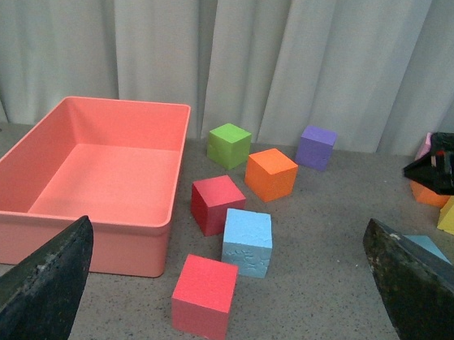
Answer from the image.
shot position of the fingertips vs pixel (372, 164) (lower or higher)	lower
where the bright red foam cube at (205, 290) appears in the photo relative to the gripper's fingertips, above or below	below
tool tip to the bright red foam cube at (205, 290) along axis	14.9 cm
